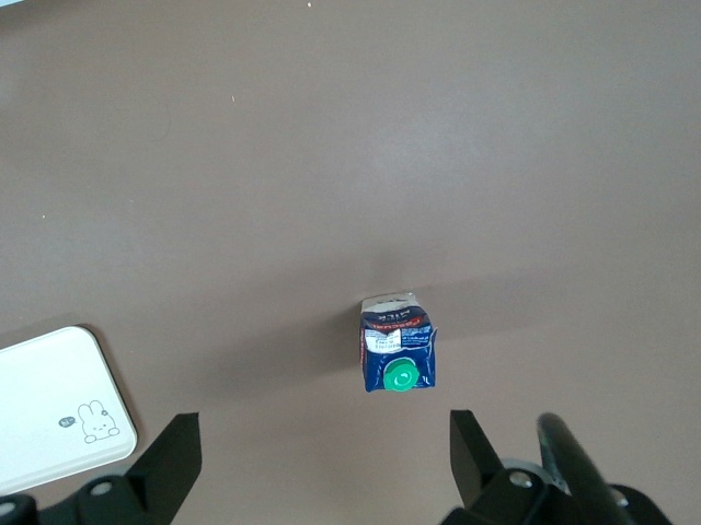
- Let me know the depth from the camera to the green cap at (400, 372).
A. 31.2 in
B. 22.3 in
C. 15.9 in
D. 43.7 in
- C. 15.9 in
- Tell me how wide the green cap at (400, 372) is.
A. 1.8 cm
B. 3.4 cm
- B. 3.4 cm
